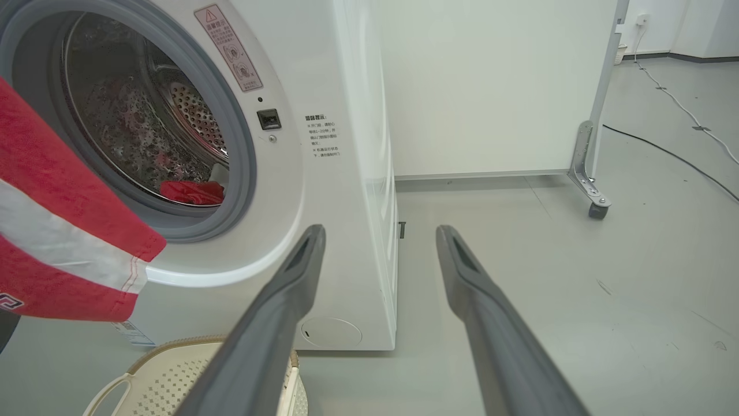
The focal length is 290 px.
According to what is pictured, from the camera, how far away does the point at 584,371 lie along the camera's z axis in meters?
0.45

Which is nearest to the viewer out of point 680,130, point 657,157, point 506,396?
point 506,396

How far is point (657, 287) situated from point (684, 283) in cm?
5.7

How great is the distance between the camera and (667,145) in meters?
1.02

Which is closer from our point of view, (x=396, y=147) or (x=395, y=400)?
(x=395, y=400)

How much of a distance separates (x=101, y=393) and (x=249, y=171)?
0.37m

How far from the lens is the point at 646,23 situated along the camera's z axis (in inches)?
79.97

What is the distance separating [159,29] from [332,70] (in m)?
0.16

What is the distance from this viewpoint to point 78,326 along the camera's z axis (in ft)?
2.18

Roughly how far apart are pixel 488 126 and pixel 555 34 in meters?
0.25

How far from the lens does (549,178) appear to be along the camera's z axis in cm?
93.6

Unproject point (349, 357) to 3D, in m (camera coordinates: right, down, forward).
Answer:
(-0.034, 0.278, 0.518)

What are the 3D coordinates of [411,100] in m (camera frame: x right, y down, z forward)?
(0.119, -0.288, 0.775)

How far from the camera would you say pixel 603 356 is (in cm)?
46.1

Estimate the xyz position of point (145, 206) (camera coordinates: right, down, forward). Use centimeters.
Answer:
(-34.2, 0.1, 43.1)

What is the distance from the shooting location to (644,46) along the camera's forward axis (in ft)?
6.93

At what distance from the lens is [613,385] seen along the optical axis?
16.62 inches

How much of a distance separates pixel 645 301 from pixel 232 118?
77.3 centimetres

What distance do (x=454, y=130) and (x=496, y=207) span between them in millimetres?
262

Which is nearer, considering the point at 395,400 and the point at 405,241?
the point at 395,400

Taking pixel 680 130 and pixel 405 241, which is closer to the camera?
pixel 405 241

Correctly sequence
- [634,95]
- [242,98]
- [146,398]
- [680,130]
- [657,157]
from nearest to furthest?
[242,98] < [146,398] < [657,157] < [680,130] < [634,95]

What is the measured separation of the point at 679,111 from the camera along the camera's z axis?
124.5 cm
